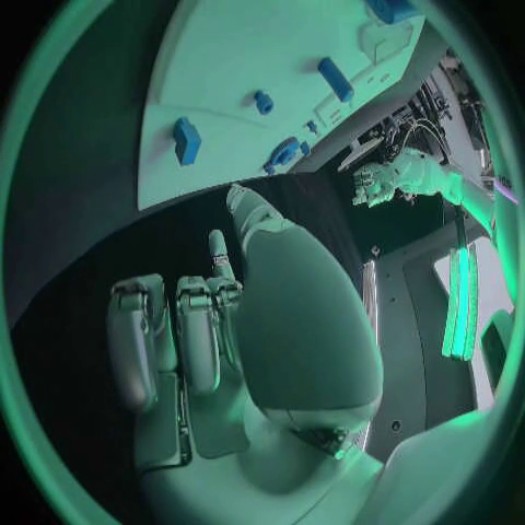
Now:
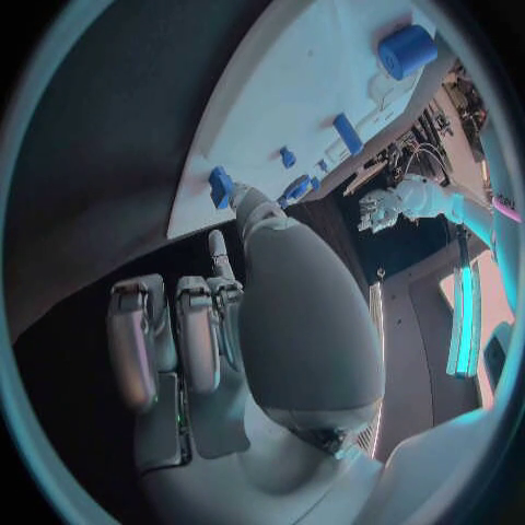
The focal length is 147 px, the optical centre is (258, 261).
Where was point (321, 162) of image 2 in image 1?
[309, 123]
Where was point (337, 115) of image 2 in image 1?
[322, 58]
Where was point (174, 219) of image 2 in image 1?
[142, 186]
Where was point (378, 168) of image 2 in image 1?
[375, 145]
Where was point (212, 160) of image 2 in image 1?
[168, 105]
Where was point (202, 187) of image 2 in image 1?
[166, 144]
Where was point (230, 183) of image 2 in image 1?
[194, 133]
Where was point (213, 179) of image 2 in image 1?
[177, 133]
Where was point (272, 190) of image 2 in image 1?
[256, 153]
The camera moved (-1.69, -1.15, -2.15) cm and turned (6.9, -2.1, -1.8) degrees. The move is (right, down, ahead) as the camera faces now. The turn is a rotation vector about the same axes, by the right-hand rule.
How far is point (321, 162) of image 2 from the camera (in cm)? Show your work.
Same point in image 1: (309, 123)
Lens distortion: too large to triangulate
Estimated depth ≈ 23.8 cm
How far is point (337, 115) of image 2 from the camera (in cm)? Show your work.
Same point in image 1: (322, 58)
Lens distortion: too large to triangulate
Estimated depth ≈ 10.9 cm
